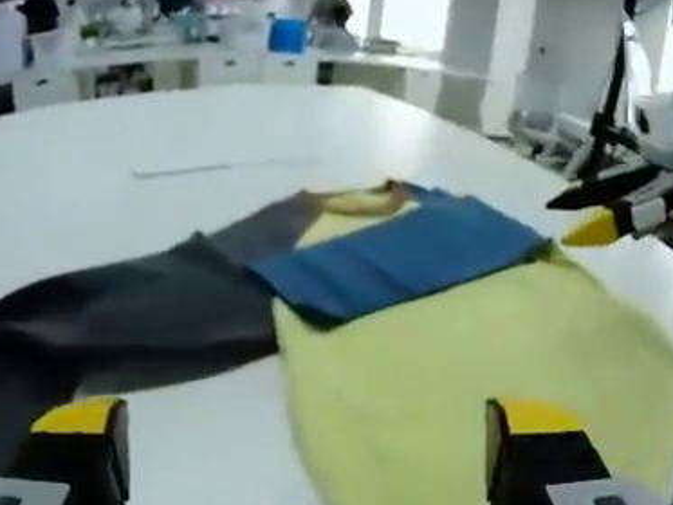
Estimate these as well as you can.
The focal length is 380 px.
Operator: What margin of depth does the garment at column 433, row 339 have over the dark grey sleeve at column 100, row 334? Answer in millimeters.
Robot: 64mm
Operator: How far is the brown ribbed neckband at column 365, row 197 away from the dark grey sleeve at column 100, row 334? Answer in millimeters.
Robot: 307mm
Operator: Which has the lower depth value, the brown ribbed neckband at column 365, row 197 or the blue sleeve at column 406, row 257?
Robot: the blue sleeve
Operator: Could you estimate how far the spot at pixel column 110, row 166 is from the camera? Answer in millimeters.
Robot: 447mm
